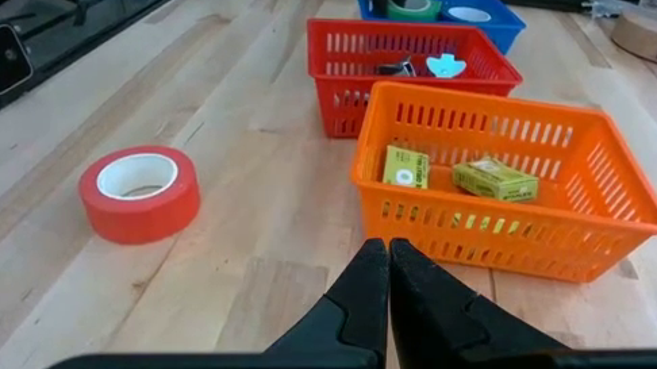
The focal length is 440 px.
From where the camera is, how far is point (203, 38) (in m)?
0.48

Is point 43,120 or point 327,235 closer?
point 327,235

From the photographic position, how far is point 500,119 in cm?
28.5

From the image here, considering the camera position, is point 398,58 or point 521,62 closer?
point 398,58

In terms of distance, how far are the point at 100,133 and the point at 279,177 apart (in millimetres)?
141

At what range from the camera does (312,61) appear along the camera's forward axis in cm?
33.0

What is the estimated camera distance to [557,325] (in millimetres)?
217

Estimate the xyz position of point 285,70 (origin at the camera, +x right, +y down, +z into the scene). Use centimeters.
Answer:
(-4.0, -10.9, 42.8)

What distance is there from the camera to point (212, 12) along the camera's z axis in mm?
545

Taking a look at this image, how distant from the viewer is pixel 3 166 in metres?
0.30

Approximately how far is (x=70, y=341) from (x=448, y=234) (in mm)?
184

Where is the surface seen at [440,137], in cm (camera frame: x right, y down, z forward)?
(7.7, -3.2, 29.9)

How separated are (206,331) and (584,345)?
184 mm

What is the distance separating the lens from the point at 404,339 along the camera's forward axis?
83mm

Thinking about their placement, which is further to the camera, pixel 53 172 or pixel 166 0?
pixel 166 0

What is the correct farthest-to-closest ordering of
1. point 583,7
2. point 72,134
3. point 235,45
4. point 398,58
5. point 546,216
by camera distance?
point 583,7 > point 235,45 > point 398,58 > point 72,134 > point 546,216

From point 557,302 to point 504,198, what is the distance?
2.50 inches

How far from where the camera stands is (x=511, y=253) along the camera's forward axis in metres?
0.23

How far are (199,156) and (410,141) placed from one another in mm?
148

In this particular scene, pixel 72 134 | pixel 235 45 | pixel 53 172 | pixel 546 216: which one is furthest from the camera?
pixel 235 45

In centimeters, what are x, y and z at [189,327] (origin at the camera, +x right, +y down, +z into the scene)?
(-6.5, 6.8, 21.1)

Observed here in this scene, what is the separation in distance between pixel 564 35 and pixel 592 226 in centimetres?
45.1

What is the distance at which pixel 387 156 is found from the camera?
0.29m
